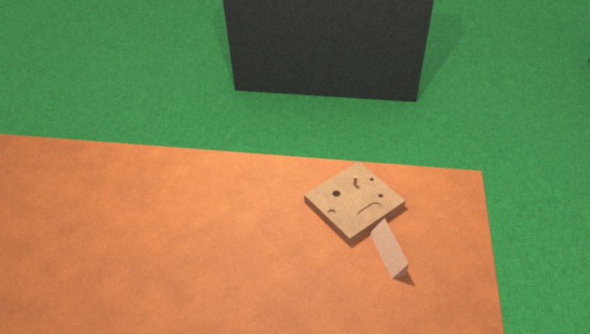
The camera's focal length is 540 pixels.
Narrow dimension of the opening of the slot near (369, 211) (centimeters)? 3
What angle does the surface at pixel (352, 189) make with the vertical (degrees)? 90
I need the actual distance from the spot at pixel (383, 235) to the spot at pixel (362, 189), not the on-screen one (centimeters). 13
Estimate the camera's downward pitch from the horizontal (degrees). 47
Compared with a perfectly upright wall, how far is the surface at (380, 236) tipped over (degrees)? 37
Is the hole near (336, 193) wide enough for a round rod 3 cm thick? no
